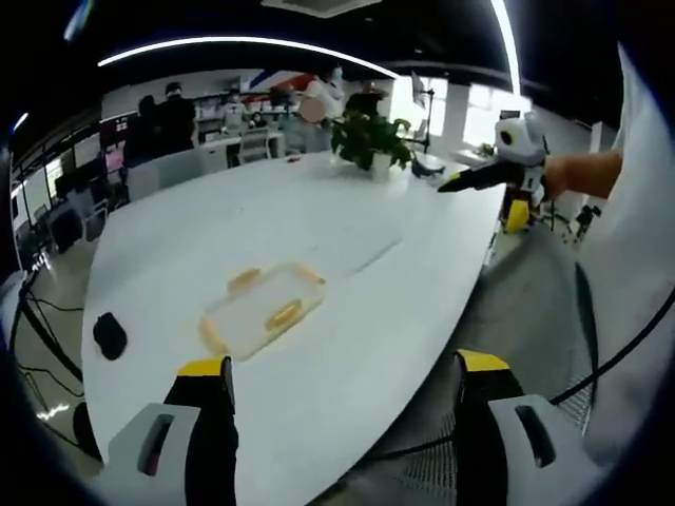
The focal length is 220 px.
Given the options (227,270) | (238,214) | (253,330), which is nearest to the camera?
(253,330)

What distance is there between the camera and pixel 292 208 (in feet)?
1.98

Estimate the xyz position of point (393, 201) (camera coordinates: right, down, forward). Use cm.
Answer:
(16.2, -16.9, 69.2)

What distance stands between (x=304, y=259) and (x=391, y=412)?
29.7 centimetres

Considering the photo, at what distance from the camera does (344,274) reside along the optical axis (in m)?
0.39

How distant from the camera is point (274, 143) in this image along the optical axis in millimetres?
2723

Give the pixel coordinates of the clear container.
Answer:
(263, 310)

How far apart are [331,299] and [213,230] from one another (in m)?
0.36

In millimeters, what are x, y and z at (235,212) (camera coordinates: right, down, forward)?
(-300, -118, 567)

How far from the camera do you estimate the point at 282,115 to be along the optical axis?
3886 millimetres

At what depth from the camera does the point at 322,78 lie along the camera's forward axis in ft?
4.50

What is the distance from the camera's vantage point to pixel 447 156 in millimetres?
4913

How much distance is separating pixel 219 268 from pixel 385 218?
0.42 m

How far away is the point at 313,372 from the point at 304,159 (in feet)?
3.89

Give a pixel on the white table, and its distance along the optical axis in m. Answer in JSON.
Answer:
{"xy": [349, 211], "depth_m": 0.600}

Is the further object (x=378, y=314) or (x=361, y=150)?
(x=361, y=150)

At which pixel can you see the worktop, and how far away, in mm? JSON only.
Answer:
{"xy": [349, 242], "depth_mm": 469}

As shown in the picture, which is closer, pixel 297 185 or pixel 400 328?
pixel 400 328

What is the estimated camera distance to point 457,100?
4112 mm

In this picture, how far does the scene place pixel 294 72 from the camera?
158.47 inches
